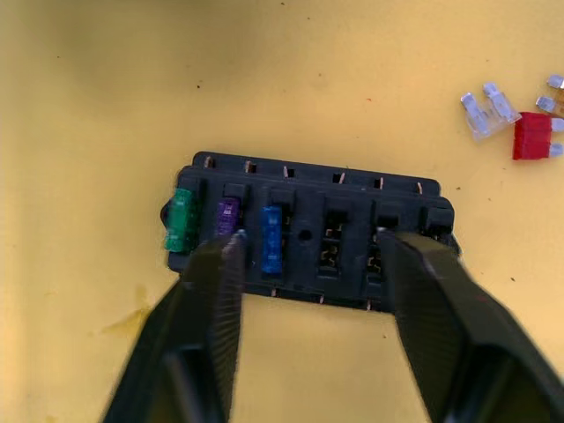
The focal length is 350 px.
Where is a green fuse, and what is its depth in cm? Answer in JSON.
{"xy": [181, 211], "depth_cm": 11.7}
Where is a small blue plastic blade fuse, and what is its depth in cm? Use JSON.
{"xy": [500, 103], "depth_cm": 14.5}
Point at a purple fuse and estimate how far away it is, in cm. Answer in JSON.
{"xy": [227, 207], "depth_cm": 11.8}
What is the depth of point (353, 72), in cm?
14.6
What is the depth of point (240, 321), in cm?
8.2
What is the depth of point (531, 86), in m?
0.147
